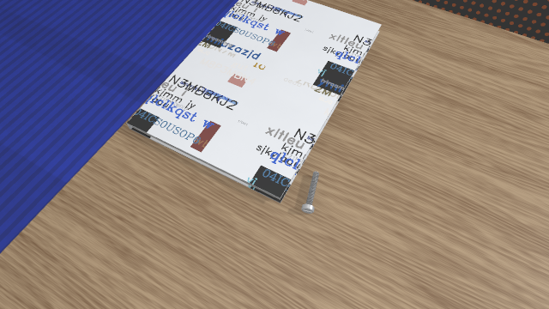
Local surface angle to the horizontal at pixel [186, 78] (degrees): 0°
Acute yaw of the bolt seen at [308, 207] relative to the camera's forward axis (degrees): 16°
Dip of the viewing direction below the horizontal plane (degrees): 59°
